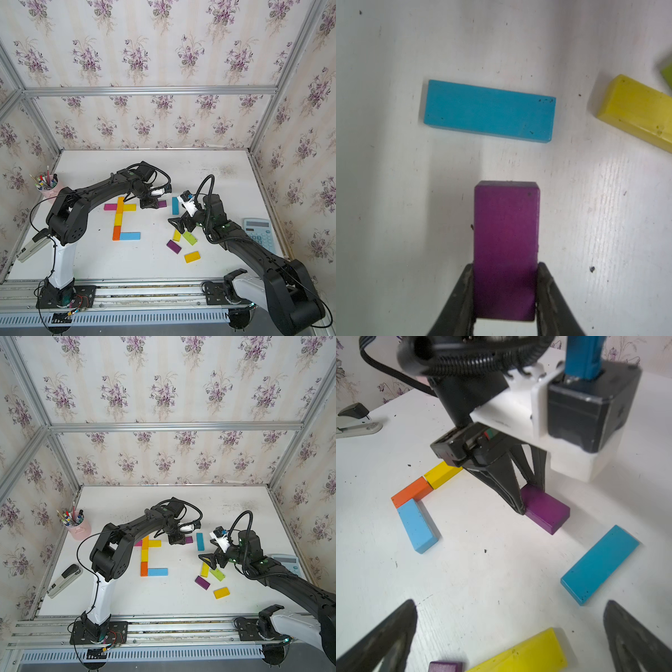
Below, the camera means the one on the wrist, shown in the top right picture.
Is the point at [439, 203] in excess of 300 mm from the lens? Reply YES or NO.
NO

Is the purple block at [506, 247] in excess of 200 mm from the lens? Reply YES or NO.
NO

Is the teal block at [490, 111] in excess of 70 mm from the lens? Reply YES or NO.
YES

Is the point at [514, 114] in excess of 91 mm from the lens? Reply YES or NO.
YES

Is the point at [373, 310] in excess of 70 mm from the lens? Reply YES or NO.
YES

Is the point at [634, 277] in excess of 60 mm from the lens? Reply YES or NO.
YES

